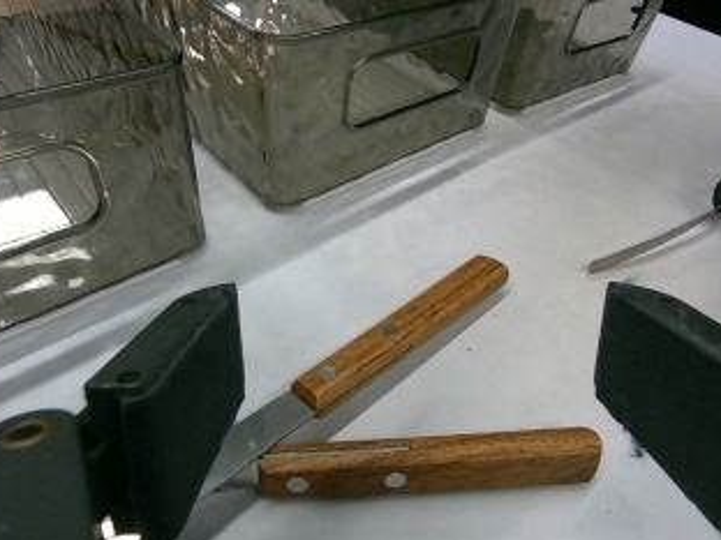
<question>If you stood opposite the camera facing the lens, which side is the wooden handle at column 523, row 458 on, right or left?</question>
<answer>Left.</answer>
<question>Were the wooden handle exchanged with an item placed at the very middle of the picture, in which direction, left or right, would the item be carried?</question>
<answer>Right.</answer>
